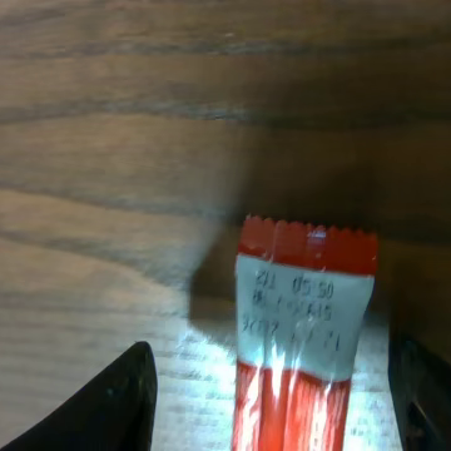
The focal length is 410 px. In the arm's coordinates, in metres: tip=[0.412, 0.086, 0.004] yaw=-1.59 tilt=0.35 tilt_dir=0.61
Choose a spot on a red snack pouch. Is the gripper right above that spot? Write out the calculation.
Red snack pouch: at (306, 268)
Going straight down, the gripper lands at: (261, 373)
Gap right in the picture ≈ 0.010 m
Gap up in the picture ≈ 0.026 m
Picture right, in the arm's axes = (cos(yaw), sin(yaw)) = (cos(-1.59), sin(-1.59)) = (-0.019, -1.000)
Picture up, in the arm's axes = (-sin(yaw), cos(yaw)) = (1.000, -0.019)
Move = gap right * picture right + gap up * picture up = 0.010 * (-0.019, -1.000) + 0.026 * (1.000, -0.019) = (0.026, -0.010) m
Goal = tip + move = (0.412, 0.086) + (0.026, -0.010) = (0.438, 0.076) m
Length of the move = sqrt(0.026^2 + (-0.010)^2) = 0.028 m
Lined up (within 0.02 m)? 0.028 >= 0.02, so no
